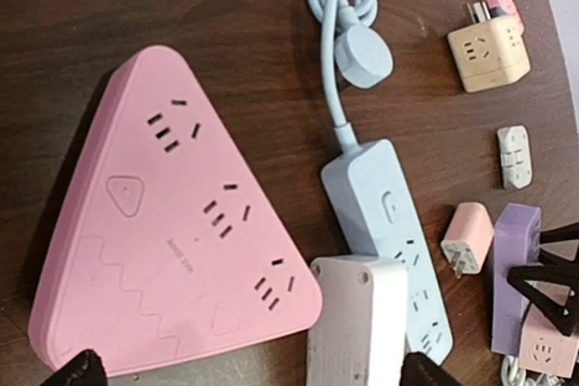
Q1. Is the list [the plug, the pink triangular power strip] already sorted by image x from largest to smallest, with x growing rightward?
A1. Yes

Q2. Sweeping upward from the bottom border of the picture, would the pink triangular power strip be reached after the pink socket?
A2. Yes

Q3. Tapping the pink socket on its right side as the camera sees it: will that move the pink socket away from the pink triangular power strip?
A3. No

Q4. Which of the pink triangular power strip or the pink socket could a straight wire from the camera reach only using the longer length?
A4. The pink socket

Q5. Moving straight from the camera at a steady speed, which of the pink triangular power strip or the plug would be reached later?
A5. The plug

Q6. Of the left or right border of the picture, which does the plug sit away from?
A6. Left

